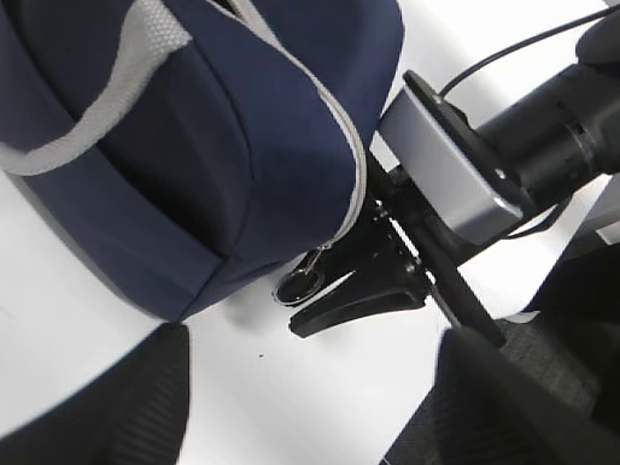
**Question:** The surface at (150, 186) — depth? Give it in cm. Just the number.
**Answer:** 24.6

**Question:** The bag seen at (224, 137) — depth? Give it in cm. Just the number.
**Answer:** 19.3

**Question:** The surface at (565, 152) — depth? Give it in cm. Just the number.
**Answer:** 24.7

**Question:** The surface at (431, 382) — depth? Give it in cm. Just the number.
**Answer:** 39.6

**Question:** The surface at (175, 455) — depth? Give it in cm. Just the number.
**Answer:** 10.9

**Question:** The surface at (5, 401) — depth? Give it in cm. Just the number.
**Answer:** 30.1

